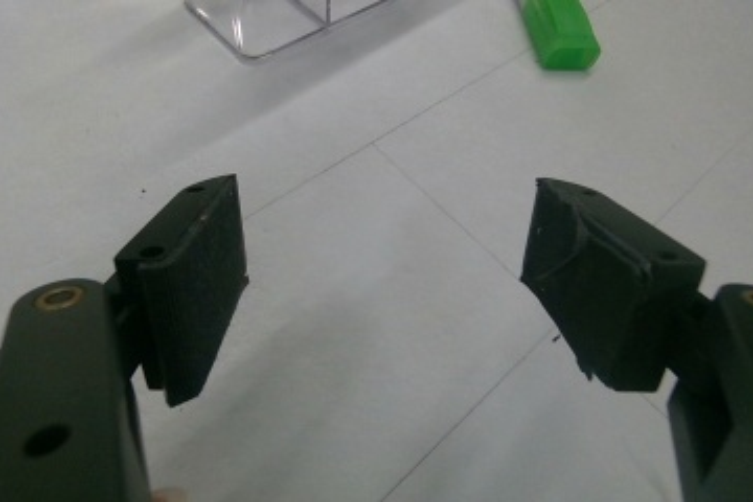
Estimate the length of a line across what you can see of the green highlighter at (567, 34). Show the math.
Real size ≈ 2.7 cm
Opposite edges: (530, 34), (592, 34)
Apparent size = 592 − 530 = 62 px
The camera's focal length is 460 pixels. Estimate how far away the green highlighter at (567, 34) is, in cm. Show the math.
Distance = focal length × real size ÷ apparent size = 460 × 2.7 ÷ 62 = 20.0 cm
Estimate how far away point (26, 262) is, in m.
0.143
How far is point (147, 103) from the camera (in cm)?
18.0
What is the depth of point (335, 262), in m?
0.150
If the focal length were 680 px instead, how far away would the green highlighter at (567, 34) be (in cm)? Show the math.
Distance = focal length × real size ÷ apparent size = 680 × 2.7 ÷ 62 = 29.6 cm
